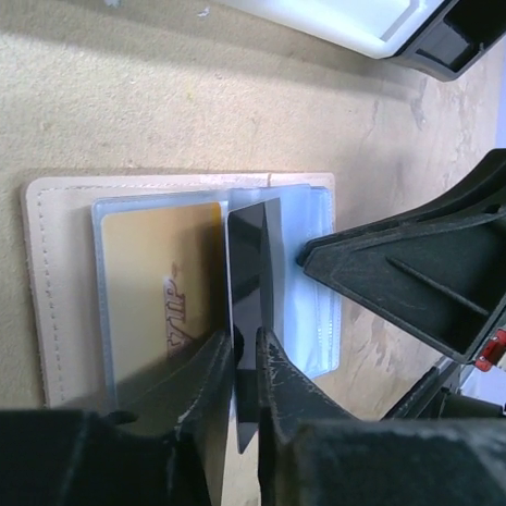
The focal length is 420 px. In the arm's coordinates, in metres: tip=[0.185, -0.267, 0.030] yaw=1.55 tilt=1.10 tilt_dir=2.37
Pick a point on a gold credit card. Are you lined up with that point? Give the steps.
Gold credit card: at (164, 269)
Where the gripper would land if lowered straight down: (200, 326)
Offset right in the picture ≈ -0.020 m
Offset up in the picture ≈ 0.024 m
Picture right, in the arm's axes = (cos(yaw), sin(yaw)) = (cos(1.55), sin(1.55)) = (0.021, 1.000)
Picture up, in the arm's axes = (-sin(yaw), cos(yaw)) = (-1.000, 0.021)
Move = offset right · picture right + offset up · picture up = -0.020 · (0.021, 1.000) + 0.024 · (-1.000, 0.021) = (-0.024, -0.019) m
New position = tip + move = (0.185, -0.267) + (-0.024, -0.019) = (0.161, -0.286) m
Length of the move = √((-0.024)² + (-0.019)²) = 0.031 m
Lined up (within 0.02 m)? 0.031 ≥ 0.02, so no
